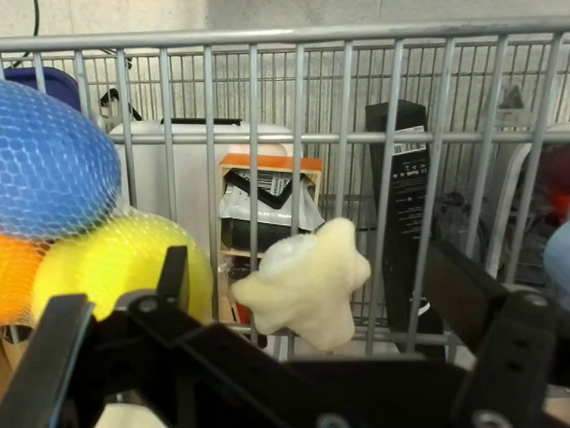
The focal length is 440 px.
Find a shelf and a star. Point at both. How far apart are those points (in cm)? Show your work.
Shelf: pixel (266, 38), depth ≈ 18.5 cm
Star: pixel (313, 291), depth ≈ 18.7 cm
Gap across the image ≈ 11.0 cm
Depth gap = 18.7 − 18.5 = 0.2 cm
Total distance = √(gap across the image² + depth gap²) = √(11.0² + 0.2²) = 11.0 cm
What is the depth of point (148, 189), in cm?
67.1
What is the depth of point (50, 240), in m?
0.178
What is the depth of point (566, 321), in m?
0.113
